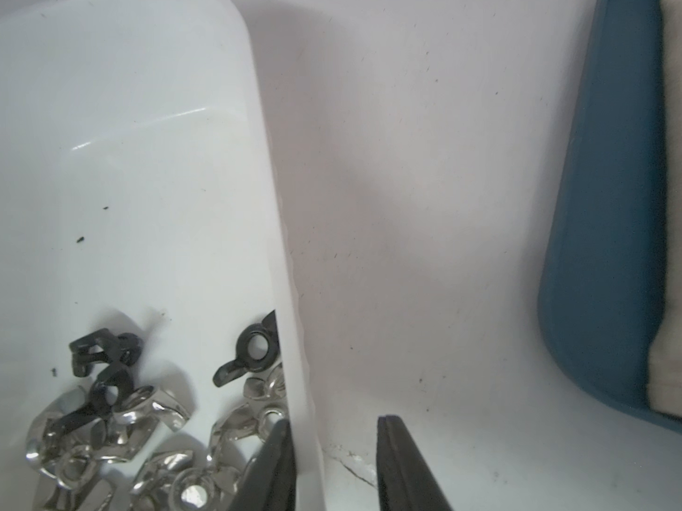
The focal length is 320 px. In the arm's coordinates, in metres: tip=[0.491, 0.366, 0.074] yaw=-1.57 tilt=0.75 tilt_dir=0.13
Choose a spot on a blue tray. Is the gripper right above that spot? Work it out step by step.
Blue tray: at (605, 199)
Spot straight below the gripper: (327, 398)
Error right in the image ≈ 0.128 m
Error up in the image ≈ 0.083 m
Image right, in the arm's axes = (cos(yaw), sin(yaw)) = (cos(-1.57), sin(-1.57)) = (0.001, -1.000)
Image up, in the arm's axes = (-sin(yaw), cos(yaw)) = (1.000, 0.001)
Move = error right × image right + error up × image up = 0.128 × (0.001, -1.000) + 0.083 × (1.000, 0.001) = (0.083, -0.128) m
Target = tip + move = (0.491, 0.366) + (0.083, -0.128) = (0.574, 0.238) m
Length of the move = √(0.083² + (-0.128)²) = 0.153 m
Lined up (within 0.02 m)? 0.153 ≥ 0.02, so no
